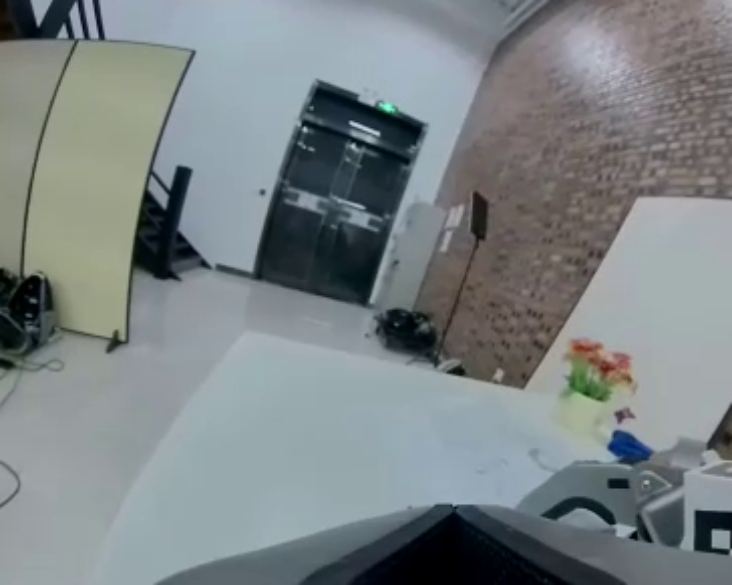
Question: Looking at this photo, what's the depth of the spot at (455, 451)? Answer in meters.
Answer: 0.33

Question: What distance is the spot at (710, 427) from the camera at? Answer in meters.
Answer: 0.49

Question: How far away from the viewer does the spot at (660, 135) sit? Answer in meters.
Answer: 1.21

